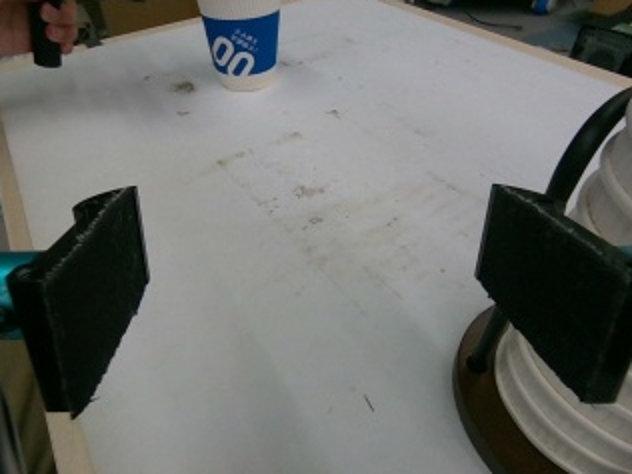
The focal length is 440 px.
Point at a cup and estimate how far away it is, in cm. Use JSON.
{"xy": [241, 17], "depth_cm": 37.0}
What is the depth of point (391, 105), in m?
0.39
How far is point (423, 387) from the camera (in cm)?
19.7
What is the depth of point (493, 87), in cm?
41.0
